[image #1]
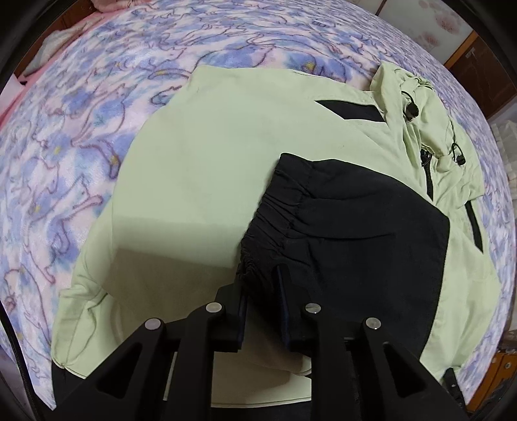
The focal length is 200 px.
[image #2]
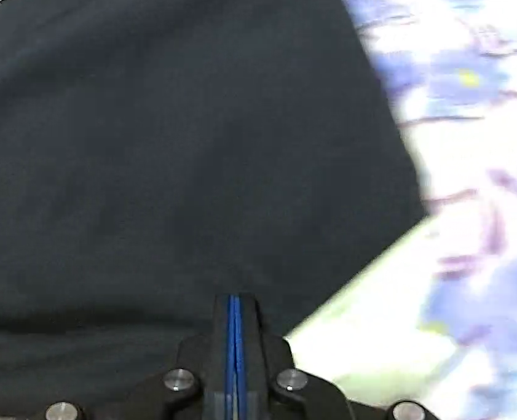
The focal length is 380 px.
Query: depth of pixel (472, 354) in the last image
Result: Its depth is about 11.1 cm.
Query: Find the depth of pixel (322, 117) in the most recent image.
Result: 15.2 cm, roughly.
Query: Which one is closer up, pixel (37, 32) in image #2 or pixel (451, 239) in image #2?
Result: It looks like pixel (451, 239) in image #2 is nearer.
